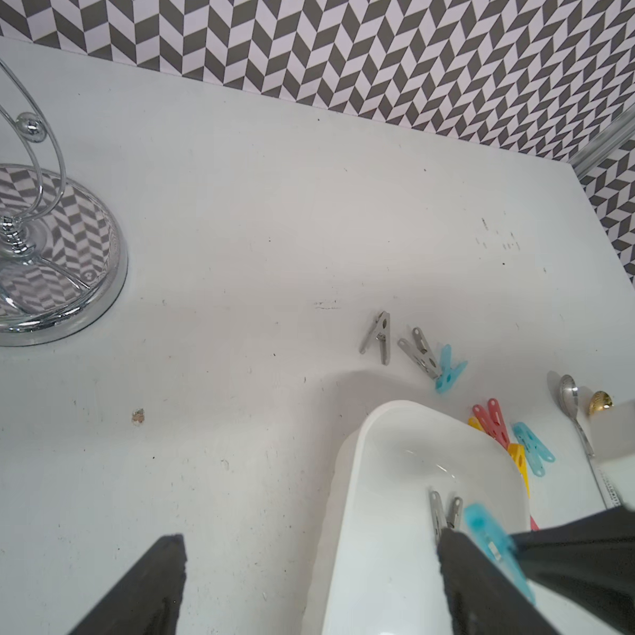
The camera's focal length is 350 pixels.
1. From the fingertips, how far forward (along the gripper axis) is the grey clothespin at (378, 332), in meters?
0.288
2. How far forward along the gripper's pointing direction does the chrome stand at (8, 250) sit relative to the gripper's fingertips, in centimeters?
21.7
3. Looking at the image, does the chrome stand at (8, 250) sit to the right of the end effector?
no
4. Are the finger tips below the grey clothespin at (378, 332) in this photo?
yes
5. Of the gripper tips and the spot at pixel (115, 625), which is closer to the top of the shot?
the gripper tips
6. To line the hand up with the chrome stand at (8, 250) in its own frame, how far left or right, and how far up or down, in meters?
0.225 to the left; 0.021 up
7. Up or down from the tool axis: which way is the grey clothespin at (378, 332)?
down
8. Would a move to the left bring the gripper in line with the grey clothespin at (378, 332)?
no
